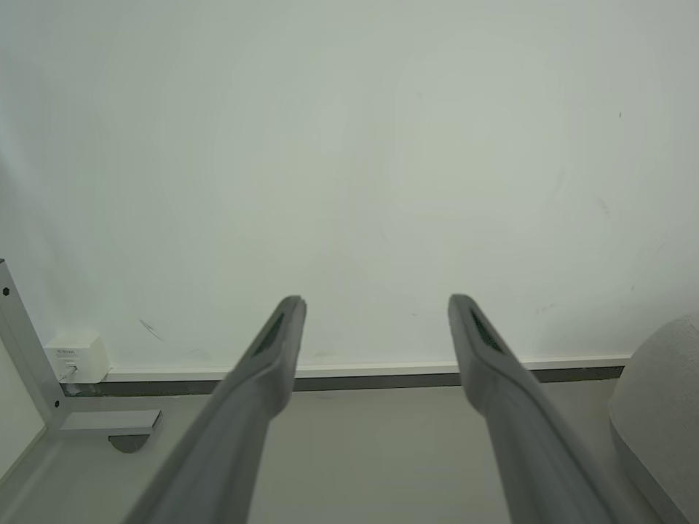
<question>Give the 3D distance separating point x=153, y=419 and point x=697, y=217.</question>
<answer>Measured in 3D, the distance from point x=153, y=419 to point x=697, y=217 is 113.2 centimetres.</answer>
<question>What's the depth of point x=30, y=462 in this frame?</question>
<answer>Point x=30, y=462 sits 59.2 centimetres from the camera.</answer>
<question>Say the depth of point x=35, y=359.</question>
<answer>Point x=35, y=359 sits 58.3 centimetres from the camera.</answer>
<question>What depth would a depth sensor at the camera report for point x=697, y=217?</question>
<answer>From the lens, point x=697, y=217 is about 67.0 centimetres away.</answer>
